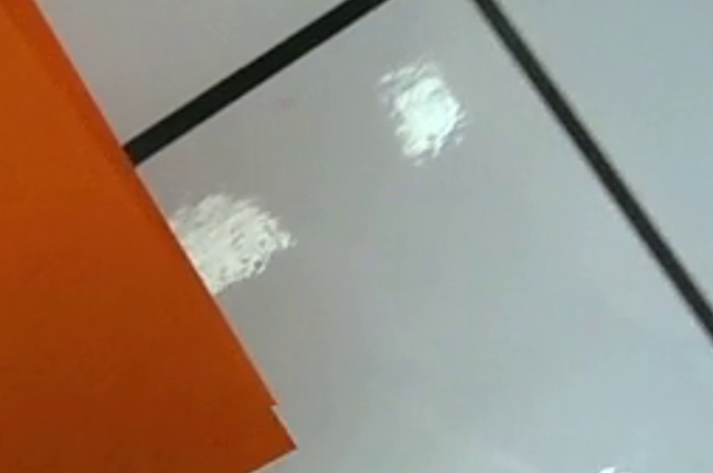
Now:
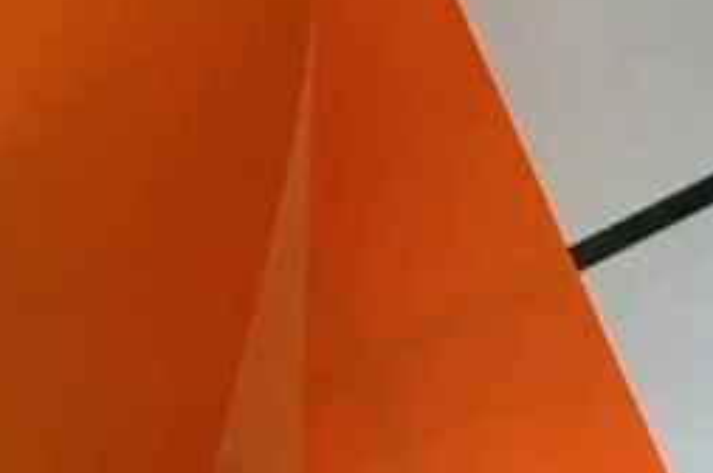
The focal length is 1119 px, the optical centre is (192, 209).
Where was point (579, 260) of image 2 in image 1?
[142, 149]
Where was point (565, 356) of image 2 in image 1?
[140, 235]
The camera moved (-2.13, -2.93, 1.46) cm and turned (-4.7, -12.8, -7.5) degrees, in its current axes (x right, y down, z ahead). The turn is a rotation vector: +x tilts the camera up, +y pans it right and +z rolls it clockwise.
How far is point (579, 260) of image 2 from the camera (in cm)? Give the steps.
In image 1: (142, 149)
Lens distortion: small
With the camera's turn undone = (142, 149) rotated by (4.7, 12.8, 7.5) degrees = (409, 65)
Disparity in y = 65 - 260 = -195 px
Pixels from centre = 65 - 209 = -144 px
Depth = (focal length * move down - pixels from centre * move ahead) / disparity = (1119 * (-2.93) - (-144) * 1.46) / (-195) = (-3278.67 - (-210.24)) / (-195) = -3068.43 / (-195) = 15.7 cm
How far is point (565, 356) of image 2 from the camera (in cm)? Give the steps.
In image 1: (140, 235)
Lens distortion: small
With the camera's turn undone = (140, 235) rotated by (4.7, 12.8, 7.5) degrees = (395, 152)
Disparity in y = 152 - 356 = -204 px
Pixels from centre = 152 - 209 = -57 px
Depth = (focal length * move down - pixels from centre * move ahead) / disparity = (1119 * (-2.93) - (-57) * 1.46) / (-204) = (-3278.67 - (-83.22)) / (-204) = -3195.45 / (-204) = 15.7 cm
